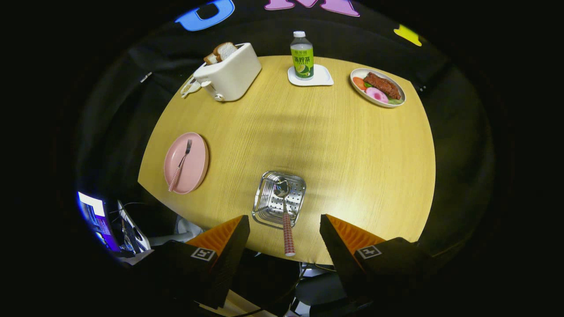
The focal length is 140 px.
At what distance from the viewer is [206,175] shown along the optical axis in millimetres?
363

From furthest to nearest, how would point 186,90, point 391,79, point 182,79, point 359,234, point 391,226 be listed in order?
point 182,79 > point 186,90 > point 391,79 > point 391,226 > point 359,234

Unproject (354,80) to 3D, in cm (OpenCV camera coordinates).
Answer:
(21.7, -30.6, 34.4)

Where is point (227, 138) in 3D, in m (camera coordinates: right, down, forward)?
(-0.165, -0.086, 0.381)

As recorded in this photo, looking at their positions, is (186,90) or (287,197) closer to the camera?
(287,197)

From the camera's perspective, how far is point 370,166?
304 millimetres

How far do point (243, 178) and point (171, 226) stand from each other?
5.545ft

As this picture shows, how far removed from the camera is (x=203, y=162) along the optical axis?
36.4 cm

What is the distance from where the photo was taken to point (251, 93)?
16.48 inches

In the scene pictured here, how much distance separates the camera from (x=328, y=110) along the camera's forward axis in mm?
357

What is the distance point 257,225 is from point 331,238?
0.251 m

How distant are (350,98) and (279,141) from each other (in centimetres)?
25.9

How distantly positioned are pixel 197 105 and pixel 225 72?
25.7 centimetres

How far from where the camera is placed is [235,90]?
365 mm

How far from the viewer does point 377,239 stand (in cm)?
8.0

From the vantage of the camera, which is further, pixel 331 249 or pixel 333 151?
pixel 333 151

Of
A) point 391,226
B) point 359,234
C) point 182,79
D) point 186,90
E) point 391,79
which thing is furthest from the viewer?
point 182,79

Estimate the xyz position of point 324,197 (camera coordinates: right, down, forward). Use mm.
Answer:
(84, 83, 303)

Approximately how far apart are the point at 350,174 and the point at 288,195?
0.149 metres

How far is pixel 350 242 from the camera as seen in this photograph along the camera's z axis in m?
0.084

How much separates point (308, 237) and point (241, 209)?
0.178 meters

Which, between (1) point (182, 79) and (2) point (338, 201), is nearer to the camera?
(2) point (338, 201)

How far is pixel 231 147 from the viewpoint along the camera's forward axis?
37.0cm
